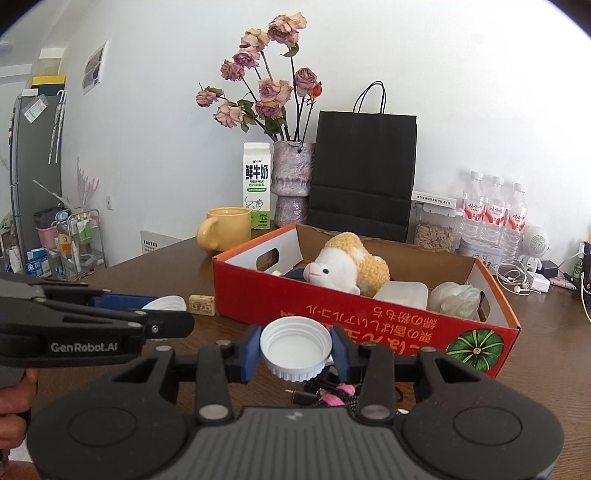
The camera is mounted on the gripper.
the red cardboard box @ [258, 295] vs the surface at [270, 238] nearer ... The red cardboard box @ [258, 295]
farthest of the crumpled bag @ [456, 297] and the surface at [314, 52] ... The surface at [314, 52]
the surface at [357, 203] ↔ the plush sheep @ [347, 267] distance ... 37.3 cm
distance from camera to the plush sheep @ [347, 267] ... 31.4 cm
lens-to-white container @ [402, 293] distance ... 29.1 cm
